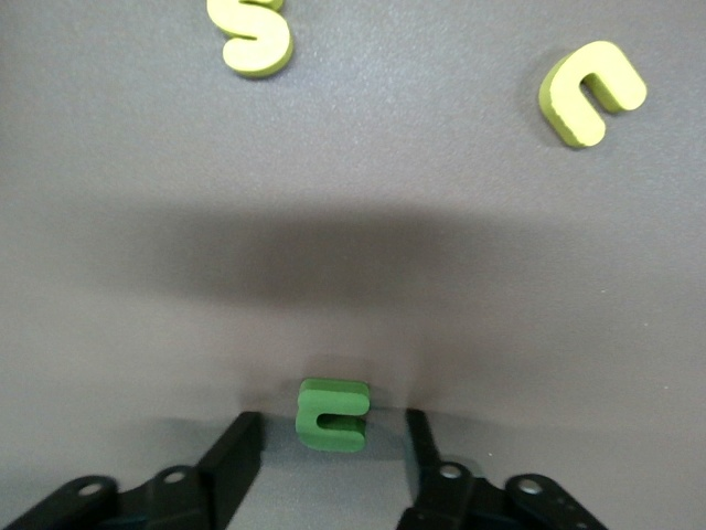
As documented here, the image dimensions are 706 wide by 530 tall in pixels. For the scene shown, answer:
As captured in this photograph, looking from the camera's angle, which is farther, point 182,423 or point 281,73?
point 182,423

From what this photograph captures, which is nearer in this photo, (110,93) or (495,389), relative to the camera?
(110,93)

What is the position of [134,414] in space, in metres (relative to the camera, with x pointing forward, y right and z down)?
(0.149, -0.078, 0.051)

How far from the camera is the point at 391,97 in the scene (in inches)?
4.91

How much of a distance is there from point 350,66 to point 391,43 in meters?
0.013

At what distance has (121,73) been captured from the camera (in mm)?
121

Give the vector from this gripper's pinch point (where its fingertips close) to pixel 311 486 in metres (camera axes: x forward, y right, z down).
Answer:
(-0.006, -0.006, 0.018)

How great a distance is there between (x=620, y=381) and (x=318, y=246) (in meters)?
0.116

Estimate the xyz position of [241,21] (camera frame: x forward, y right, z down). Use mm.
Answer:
(113, -31, -66)

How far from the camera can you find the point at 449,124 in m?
0.127

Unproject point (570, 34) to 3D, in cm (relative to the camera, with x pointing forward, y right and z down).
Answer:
(12.1, 6.1, -6.7)

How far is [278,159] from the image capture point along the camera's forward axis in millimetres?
128

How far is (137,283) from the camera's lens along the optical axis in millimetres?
137

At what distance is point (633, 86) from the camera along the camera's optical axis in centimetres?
12.0

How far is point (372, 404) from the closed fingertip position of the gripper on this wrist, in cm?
2.6

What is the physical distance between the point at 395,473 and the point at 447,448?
0.021 metres

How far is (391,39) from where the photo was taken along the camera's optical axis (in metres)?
0.121

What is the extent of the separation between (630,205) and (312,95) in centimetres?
10.5

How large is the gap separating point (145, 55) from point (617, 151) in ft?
0.468

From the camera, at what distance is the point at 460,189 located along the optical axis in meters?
0.132

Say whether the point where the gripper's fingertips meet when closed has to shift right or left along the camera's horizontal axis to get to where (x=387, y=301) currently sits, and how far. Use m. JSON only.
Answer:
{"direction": "right", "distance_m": 0.021}

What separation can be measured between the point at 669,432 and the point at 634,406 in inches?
0.71

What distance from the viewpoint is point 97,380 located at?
146 mm

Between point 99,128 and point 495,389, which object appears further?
point 495,389

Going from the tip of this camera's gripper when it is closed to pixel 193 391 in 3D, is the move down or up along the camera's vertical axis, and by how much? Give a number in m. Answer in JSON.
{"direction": "up", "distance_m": 0.020}
